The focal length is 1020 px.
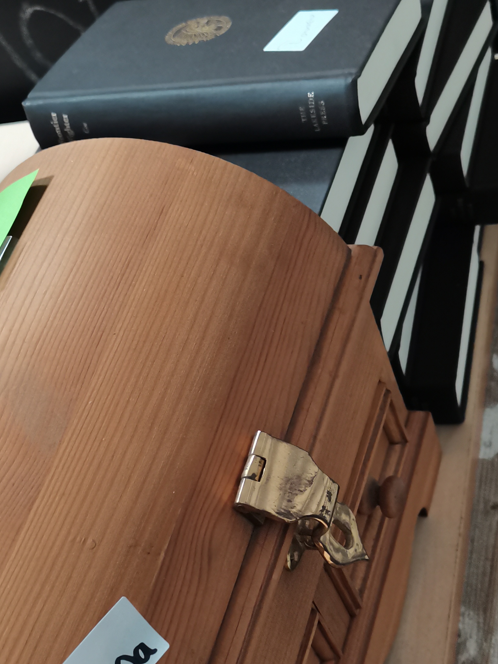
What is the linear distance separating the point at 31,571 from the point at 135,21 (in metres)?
0.55

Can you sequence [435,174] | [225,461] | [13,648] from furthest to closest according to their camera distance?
1. [435,174]
2. [225,461]
3. [13,648]

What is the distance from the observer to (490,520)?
759mm

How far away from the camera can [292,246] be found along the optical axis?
2.08 feet

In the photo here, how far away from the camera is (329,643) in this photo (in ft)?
1.97

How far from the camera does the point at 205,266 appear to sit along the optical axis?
0.59 metres

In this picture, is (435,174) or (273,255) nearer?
(273,255)

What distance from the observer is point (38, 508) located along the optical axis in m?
0.49

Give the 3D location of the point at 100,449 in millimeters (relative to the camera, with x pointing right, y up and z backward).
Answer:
(-75, -60, -509)

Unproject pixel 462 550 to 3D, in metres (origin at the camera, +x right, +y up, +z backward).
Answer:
(0.15, -0.16, -0.73)

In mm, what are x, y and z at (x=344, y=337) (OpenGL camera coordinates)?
(60, -4, -643)

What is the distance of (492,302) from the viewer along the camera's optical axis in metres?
0.91

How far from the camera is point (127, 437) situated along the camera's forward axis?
0.52 meters

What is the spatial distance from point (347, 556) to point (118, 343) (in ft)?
0.59

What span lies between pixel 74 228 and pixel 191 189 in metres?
0.07

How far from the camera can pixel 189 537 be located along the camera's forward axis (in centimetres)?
51

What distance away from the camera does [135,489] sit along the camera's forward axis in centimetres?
50

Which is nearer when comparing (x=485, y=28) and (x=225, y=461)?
(x=225, y=461)

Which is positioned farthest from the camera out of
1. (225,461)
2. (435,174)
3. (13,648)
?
(435,174)

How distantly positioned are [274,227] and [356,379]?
111mm

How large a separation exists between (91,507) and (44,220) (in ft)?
0.70

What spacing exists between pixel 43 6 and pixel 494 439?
78cm
